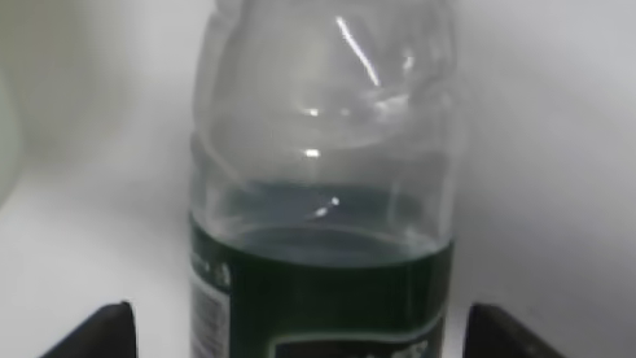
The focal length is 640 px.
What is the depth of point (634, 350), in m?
0.189
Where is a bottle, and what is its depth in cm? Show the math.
Position in the image: (325, 140)
Opposite edges: (192, 201), (452, 203)
Span in pixels = √((452 − 192)² + (203 − 201)²) = 260 px
Actual span ≈ 7.1 cm
Distance = focal length × actual span ÷ span in pixels = 640 × 7.1 ÷ 260 = 17.5 cm
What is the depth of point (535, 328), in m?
0.187
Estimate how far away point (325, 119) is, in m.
0.165
